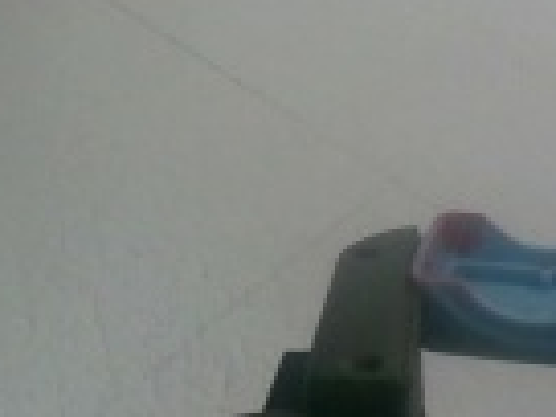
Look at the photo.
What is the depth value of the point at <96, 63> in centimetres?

About 21.8 cm

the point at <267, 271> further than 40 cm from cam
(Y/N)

N

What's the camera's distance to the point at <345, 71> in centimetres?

About 22.1 cm

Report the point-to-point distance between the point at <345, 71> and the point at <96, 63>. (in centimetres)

About 5.8 cm

